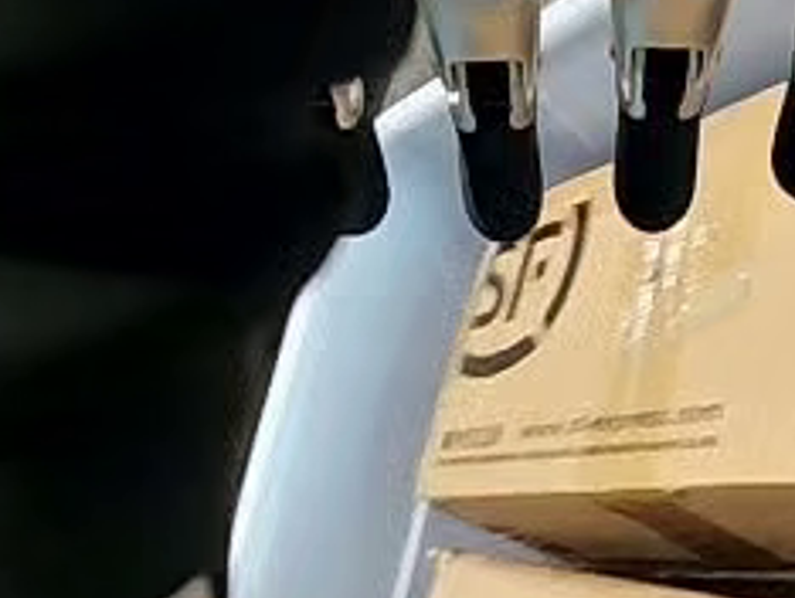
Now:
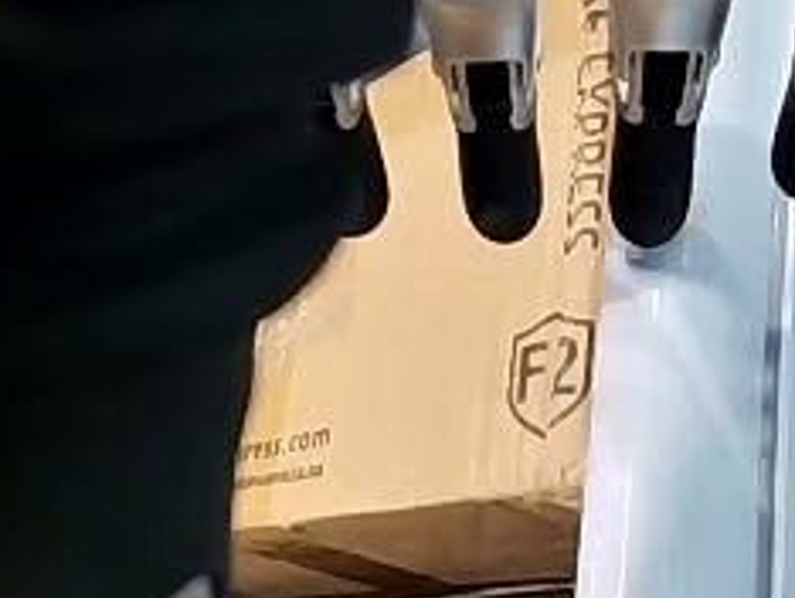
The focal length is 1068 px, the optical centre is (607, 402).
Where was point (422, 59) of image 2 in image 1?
out of view
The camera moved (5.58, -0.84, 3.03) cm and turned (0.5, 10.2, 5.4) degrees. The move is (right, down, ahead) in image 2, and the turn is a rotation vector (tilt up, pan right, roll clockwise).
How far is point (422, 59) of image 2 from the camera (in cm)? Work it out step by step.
In image 1: out of view, so can't triangulate
Depth by eye: about 26.3 cm
